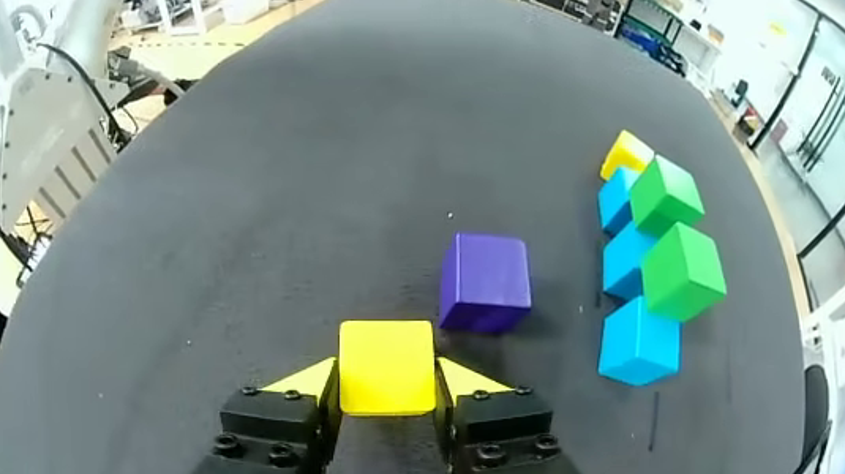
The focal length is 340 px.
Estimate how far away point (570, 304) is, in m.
0.146
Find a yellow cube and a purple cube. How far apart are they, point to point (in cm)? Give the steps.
Yellow cube: pixel (387, 362), depth ≈ 9.9 cm
Purple cube: pixel (485, 282), depth ≈ 11.6 cm
Difference across the image ≈ 4.1 cm
Depth difference = 11.6 - 9.9 = 1.7 cm
Straight-line distance = √(difference across the image² + depth difference²) = √(4.1² + 1.7²) = 4.4 cm
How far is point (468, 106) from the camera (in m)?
0.226
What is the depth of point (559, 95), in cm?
25.6
